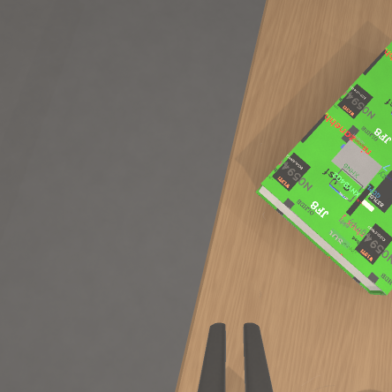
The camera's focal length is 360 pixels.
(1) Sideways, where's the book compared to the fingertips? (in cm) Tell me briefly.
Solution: Around 11.5 cm to the right.
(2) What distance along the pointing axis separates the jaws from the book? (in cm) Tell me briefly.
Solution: Approx. 17.1 cm.
